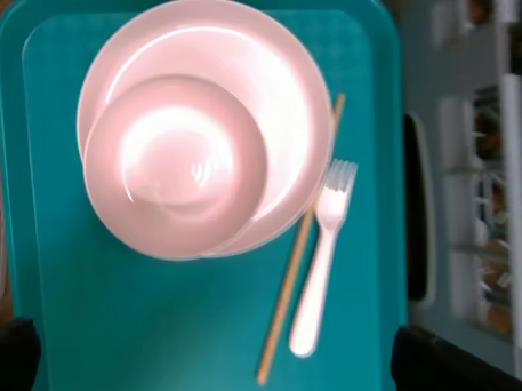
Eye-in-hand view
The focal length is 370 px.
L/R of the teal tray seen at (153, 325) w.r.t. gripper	left
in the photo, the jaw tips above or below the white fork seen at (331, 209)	below
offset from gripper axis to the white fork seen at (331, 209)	right by 3.6 inches, down by 2.3 inches
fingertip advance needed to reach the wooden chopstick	7.4 inches
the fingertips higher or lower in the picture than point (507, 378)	higher
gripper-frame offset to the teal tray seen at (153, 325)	left by 1.9 inches, down by 5.5 inches, forward by 5.9 inches
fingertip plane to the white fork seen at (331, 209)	7.5 inches
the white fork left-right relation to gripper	right
